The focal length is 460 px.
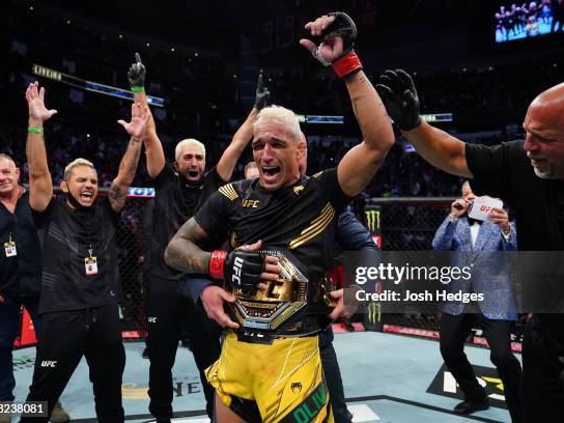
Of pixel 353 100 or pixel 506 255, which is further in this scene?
pixel 506 255

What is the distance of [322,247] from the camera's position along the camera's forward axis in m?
1.77

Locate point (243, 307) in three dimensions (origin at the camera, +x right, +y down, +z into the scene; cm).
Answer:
(-15, 36, 171)

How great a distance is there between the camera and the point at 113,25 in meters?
20.3

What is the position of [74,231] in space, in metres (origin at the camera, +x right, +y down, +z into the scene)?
(-1.30, 0.13, 2.86)

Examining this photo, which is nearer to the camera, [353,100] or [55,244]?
[353,100]

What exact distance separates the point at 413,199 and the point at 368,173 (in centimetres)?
459

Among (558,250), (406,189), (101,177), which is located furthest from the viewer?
(406,189)

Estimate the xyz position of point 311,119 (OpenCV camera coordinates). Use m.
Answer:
(1.55, -4.80, 23.88)

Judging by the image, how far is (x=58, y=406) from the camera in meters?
3.60

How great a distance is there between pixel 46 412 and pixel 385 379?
308 cm

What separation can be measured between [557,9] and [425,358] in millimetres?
18897

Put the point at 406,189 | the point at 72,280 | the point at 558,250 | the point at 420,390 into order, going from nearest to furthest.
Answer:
the point at 558,250 < the point at 72,280 < the point at 420,390 < the point at 406,189

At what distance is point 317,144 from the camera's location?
24.3 m

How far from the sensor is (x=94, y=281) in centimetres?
285

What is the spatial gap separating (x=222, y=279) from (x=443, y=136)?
104 cm

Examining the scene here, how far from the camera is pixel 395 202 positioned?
6380 millimetres

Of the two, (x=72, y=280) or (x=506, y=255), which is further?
(x=506, y=255)

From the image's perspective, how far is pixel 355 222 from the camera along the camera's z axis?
252 centimetres

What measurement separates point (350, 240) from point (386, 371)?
9.39 feet

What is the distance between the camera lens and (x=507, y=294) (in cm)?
340

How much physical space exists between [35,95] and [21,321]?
3718 mm

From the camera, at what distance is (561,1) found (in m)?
18.3
